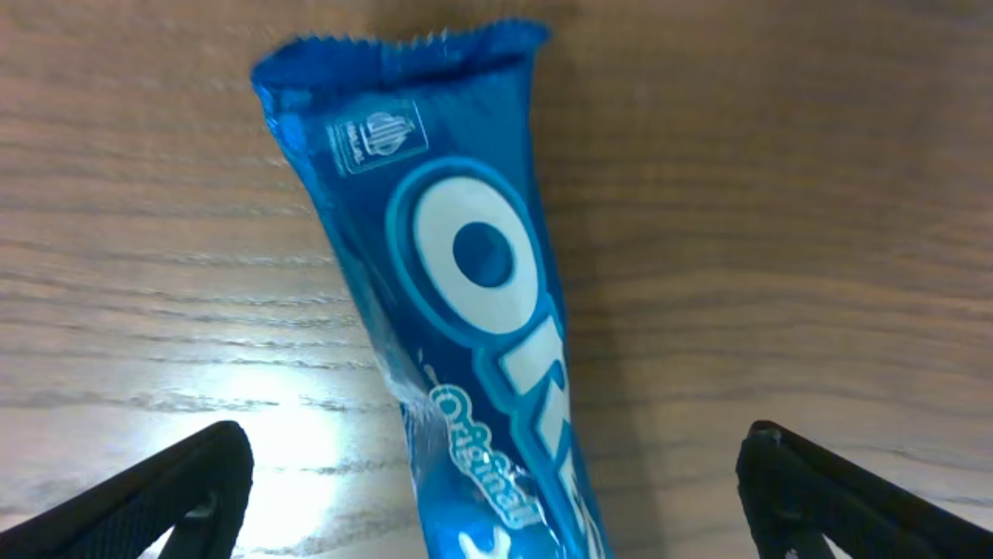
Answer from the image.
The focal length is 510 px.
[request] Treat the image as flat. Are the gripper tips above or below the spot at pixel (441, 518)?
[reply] Above
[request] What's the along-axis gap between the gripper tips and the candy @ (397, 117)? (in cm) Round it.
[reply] 2 cm
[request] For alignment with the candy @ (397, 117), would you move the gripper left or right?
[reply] Left
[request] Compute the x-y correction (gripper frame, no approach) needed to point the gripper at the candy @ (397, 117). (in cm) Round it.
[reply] 2 cm left, 6 cm up
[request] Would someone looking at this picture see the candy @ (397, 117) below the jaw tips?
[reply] No
